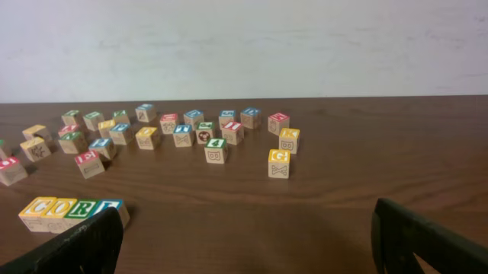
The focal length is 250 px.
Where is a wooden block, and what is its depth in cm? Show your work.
Location: (278, 160)
Opposite edges: (278, 178), (279, 150)
Size in the image = sqrt((279 - 278)^2 + (178 - 150)^2) = 28 px
Real size ≈ 4.0 cm
Depth = focal length * real size / size in the image = 250 * 4.0 / 28 = 35.7 cm
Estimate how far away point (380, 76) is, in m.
0.575
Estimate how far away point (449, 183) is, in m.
0.331
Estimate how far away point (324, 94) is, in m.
0.609
